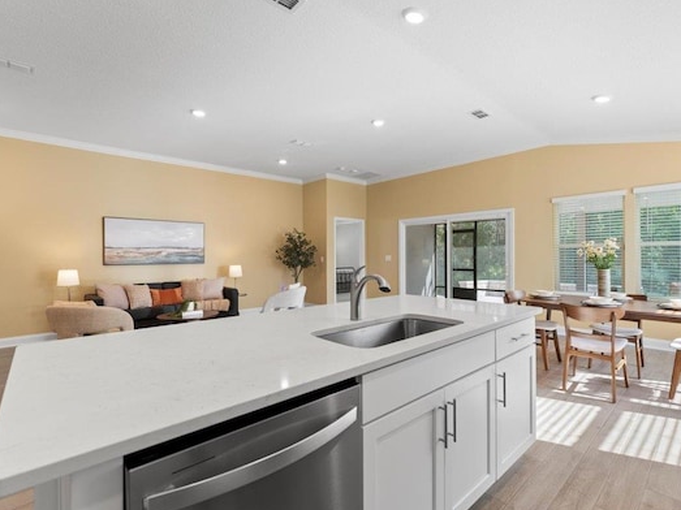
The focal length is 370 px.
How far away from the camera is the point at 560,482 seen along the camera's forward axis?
1.93m

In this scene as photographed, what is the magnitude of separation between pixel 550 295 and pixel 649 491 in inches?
91.0

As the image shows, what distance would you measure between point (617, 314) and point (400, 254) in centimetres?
460

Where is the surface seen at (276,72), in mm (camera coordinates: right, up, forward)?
(-548, 1613, 3308)

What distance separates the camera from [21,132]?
17.3ft

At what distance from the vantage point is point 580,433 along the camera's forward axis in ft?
7.91

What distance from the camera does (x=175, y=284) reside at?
6257 millimetres

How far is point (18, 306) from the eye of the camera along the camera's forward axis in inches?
210

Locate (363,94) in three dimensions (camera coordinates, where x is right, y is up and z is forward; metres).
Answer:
(0.25, 1.62, 3.71)

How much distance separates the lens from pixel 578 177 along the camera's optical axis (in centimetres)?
486

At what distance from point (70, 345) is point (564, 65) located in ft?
12.0

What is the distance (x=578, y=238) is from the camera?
16.1 ft

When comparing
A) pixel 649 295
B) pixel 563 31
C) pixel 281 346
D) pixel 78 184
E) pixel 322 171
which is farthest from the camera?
pixel 322 171

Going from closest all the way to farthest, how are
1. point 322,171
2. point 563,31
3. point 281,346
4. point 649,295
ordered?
1. point 281,346
2. point 563,31
3. point 649,295
4. point 322,171

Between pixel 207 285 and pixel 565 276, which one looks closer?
pixel 565 276

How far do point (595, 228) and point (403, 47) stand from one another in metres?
3.74

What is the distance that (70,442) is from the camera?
0.71 m

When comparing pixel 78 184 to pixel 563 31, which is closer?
pixel 563 31

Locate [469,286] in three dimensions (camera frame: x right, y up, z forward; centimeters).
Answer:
(228, -56, 637)

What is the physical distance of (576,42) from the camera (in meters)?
2.52

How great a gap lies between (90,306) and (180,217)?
2588 millimetres

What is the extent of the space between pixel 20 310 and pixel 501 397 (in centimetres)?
617

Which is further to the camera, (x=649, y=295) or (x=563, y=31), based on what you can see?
(x=649, y=295)
